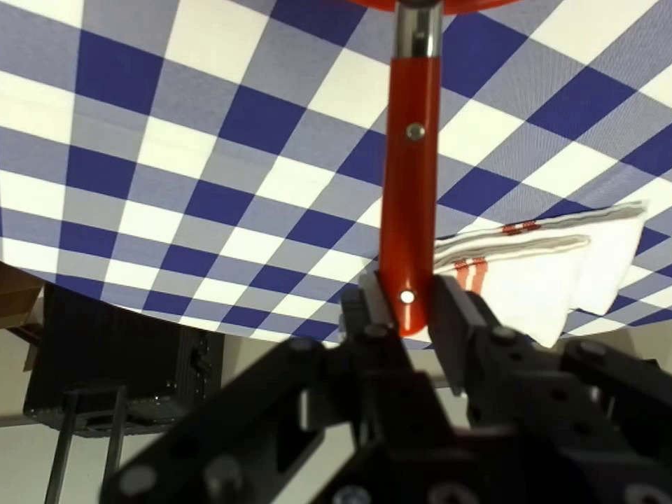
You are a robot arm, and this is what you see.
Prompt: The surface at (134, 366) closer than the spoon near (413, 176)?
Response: no

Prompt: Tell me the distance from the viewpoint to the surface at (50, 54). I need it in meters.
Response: 0.252

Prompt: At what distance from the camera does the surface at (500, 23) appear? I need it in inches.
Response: 9.8

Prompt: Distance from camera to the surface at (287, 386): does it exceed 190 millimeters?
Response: no

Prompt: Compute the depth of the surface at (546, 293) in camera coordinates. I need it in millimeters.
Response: 428

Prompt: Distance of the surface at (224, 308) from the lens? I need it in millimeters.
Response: 498

